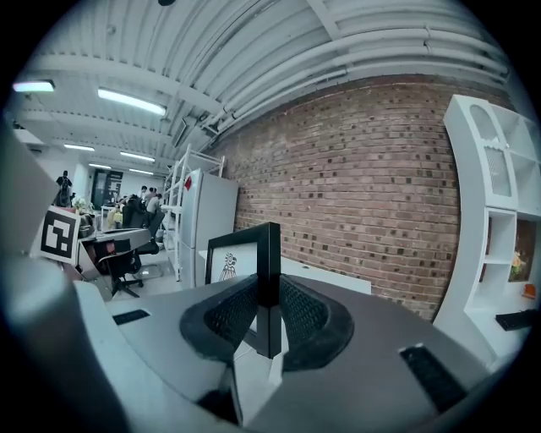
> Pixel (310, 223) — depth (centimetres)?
103.8 cm.
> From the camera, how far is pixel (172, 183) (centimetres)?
204.1 cm.
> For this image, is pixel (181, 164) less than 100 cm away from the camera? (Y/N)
N.
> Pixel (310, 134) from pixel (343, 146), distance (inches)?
13.7 in.
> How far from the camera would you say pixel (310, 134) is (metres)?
1.065 m.
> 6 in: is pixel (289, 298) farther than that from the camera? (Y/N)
N.
